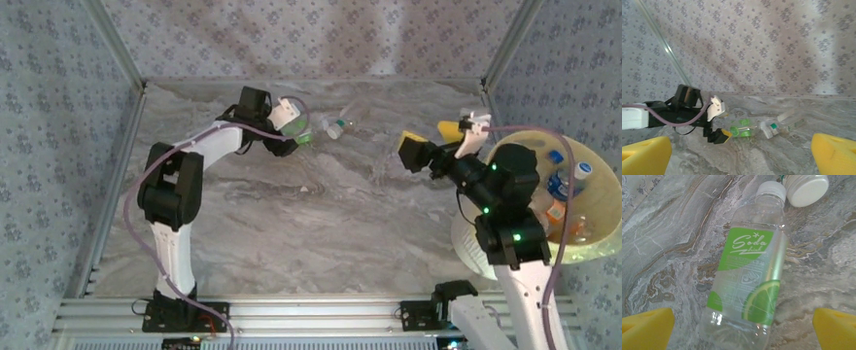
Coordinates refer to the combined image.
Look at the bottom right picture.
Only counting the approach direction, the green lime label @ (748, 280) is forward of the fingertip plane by 2 cm.
